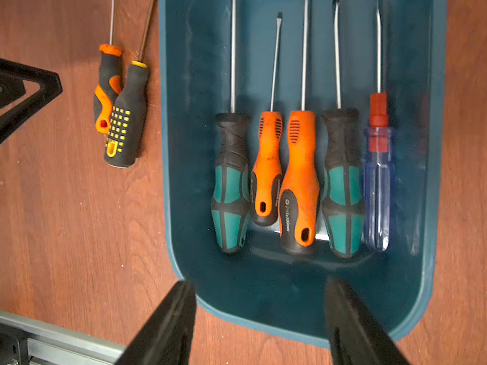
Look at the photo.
**Determine how far the end effector tips are from the orange-and-black screwdriver near 298,198.**
10.7 cm.

**The black-and-yellow screwdriver near 129,109: nearer than 11 cm to the end effector's fingertips?**
Nope.

